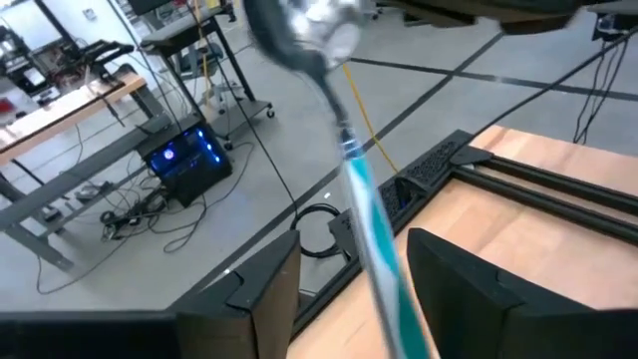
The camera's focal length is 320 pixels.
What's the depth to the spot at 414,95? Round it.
100 inches

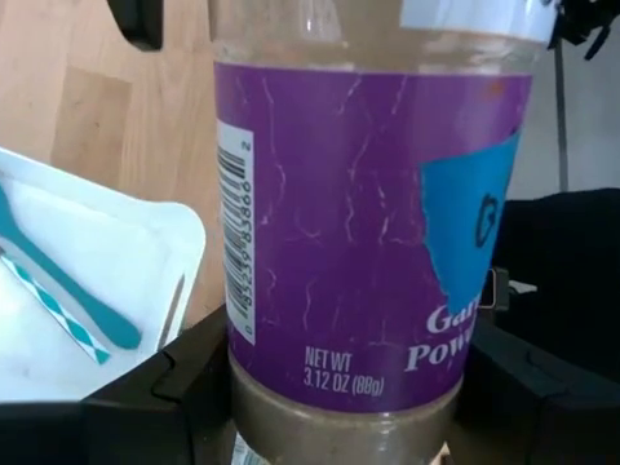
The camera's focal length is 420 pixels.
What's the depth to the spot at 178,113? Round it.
14 inches

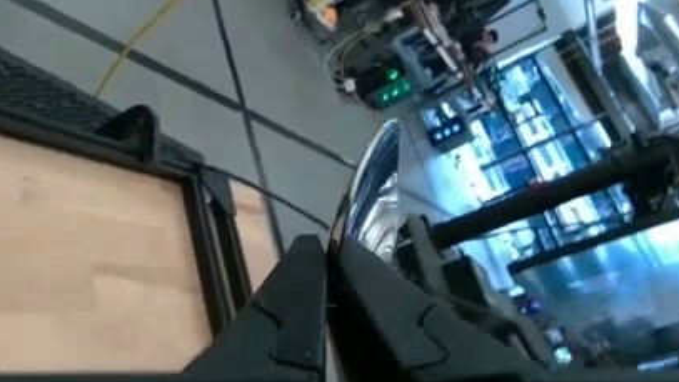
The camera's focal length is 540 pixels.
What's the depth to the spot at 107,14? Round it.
83 inches

